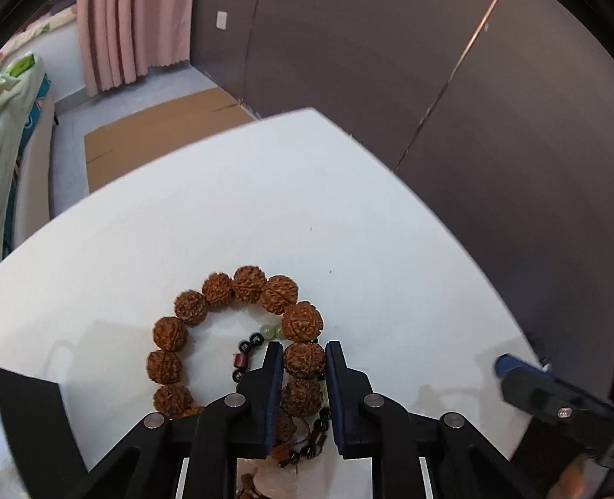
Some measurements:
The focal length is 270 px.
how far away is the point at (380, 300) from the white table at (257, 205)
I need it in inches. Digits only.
4.0

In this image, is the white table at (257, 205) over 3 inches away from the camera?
yes

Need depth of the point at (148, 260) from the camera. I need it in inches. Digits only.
5.6

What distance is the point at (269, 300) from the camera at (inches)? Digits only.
5.2

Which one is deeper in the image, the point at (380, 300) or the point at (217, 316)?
point at (380, 300)

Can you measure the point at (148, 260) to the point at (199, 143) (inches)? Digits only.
4.5

